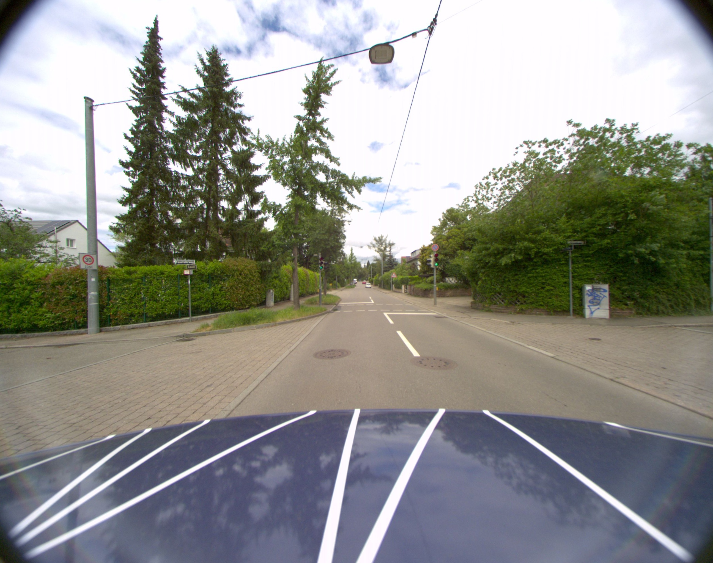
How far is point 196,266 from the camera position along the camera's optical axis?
39.4 ft

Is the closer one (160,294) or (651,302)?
(651,302)

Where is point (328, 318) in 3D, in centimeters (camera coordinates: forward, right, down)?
(1232, -146, 168)

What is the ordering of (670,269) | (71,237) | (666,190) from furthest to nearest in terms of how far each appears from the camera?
(71,237) → (670,269) → (666,190)

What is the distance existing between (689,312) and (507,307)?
4985mm

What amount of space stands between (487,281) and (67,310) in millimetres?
17488

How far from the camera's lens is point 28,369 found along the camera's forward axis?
6151mm

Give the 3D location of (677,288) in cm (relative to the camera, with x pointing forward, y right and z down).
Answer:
(818, 1045, 14)

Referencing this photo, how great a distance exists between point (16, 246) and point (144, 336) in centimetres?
1081

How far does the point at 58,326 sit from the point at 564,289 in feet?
64.4

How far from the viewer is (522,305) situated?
10.3m

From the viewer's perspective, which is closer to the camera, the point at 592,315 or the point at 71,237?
the point at 592,315

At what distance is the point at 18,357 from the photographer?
24.7 feet

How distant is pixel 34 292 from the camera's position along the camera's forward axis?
9.97 meters

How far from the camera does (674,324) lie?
7541 millimetres

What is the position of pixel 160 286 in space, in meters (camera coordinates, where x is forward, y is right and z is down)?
(10.72, -8.45, 0.10)

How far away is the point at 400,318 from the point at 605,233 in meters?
7.86

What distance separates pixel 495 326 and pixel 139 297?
46.4 ft

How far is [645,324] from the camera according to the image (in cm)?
780

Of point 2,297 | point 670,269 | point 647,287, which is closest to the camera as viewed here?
point 670,269

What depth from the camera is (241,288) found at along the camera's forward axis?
1315 centimetres

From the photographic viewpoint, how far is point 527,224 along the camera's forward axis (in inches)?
376

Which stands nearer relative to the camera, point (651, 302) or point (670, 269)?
point (670, 269)
